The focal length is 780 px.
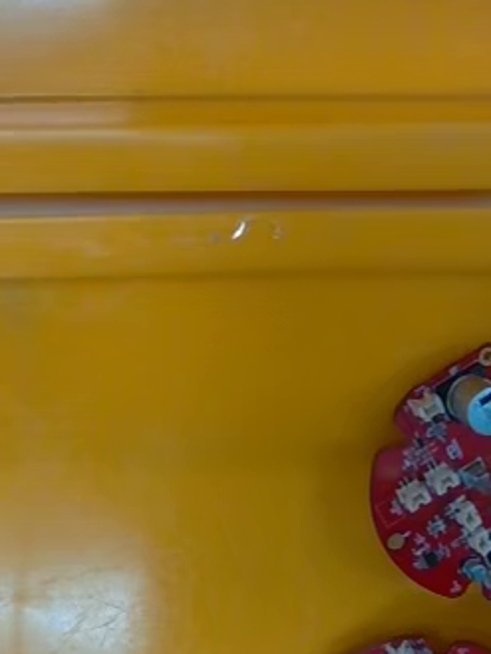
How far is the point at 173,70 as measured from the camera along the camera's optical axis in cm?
23.5

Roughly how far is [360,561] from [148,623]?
83 millimetres

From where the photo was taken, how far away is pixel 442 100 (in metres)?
0.243

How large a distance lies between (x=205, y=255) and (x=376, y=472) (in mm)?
116

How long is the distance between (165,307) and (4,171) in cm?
8.9

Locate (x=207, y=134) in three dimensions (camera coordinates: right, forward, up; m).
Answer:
(-0.009, 0.179, 0.044)

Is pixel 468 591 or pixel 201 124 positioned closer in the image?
pixel 201 124

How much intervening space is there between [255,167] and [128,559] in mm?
164

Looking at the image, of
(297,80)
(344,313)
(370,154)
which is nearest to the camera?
(370,154)

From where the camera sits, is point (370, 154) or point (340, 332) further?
point (340, 332)

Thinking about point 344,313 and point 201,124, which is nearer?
point 201,124

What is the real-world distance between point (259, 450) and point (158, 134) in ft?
0.430

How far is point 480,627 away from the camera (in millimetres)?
304

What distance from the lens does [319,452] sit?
275 mm

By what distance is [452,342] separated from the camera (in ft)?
0.878

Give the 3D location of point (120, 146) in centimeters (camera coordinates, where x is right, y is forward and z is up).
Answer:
(-2.9, 17.8, 4.1)

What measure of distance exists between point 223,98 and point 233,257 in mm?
72

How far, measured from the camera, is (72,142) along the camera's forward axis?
17.6 cm

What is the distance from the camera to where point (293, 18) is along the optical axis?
0.234 m

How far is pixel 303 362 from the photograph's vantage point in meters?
0.265

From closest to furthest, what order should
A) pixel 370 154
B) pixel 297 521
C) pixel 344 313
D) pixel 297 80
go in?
pixel 370 154, pixel 297 80, pixel 344 313, pixel 297 521

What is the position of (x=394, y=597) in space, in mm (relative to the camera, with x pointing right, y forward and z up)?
(55, 296, -101)

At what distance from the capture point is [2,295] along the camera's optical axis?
249mm
